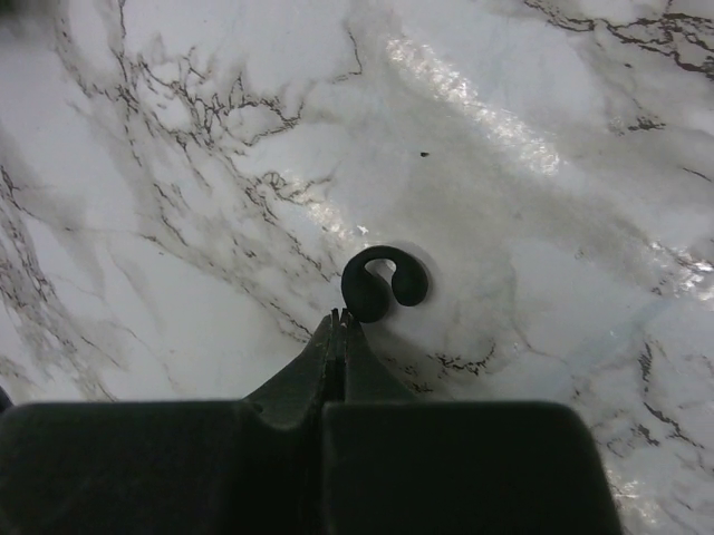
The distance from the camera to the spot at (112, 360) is 0.203 m.
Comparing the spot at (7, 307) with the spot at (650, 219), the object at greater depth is the spot at (7, 307).
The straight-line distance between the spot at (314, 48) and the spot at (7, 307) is 0.213 m.
